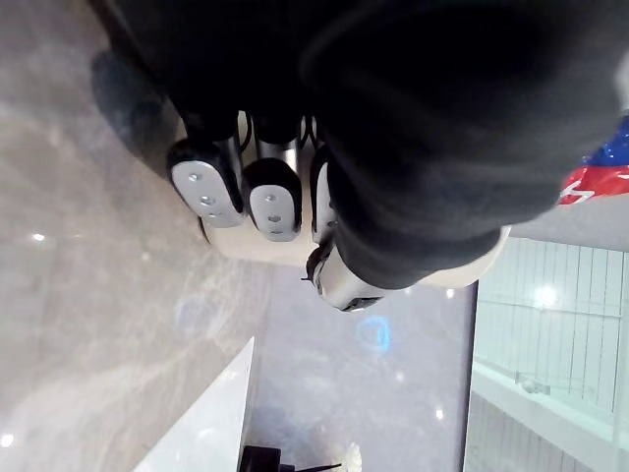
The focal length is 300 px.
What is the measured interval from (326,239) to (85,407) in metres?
0.095

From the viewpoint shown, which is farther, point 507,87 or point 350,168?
point 350,168

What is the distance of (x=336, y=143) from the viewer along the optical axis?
0.065 metres

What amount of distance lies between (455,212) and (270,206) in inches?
2.36

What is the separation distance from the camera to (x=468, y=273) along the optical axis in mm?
142

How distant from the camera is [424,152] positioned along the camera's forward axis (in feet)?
0.189

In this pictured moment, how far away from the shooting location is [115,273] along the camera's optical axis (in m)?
0.096

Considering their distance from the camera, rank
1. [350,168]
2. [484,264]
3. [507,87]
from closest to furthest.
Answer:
[507,87] < [350,168] < [484,264]

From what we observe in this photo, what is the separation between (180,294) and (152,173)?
6.1 centimetres

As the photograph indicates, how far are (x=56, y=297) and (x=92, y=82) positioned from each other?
56 millimetres

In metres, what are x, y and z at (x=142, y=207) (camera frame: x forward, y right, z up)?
(0.103, -0.062, 0.013)

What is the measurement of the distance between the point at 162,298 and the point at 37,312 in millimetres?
55

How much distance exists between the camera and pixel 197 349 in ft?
0.571

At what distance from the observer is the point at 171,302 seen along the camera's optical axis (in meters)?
0.135

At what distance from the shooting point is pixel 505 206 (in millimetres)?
65

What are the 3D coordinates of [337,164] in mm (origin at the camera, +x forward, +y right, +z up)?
(73, 4, 20)

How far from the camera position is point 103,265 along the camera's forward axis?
0.091 metres

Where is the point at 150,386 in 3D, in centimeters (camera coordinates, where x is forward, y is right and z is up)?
(13.3, -7.6, -6.3)

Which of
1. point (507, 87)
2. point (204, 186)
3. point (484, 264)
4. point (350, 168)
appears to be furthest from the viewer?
point (484, 264)

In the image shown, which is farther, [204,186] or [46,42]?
[204,186]

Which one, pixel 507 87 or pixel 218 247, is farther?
pixel 218 247

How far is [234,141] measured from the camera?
0.315 feet

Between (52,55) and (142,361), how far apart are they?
0.349 feet
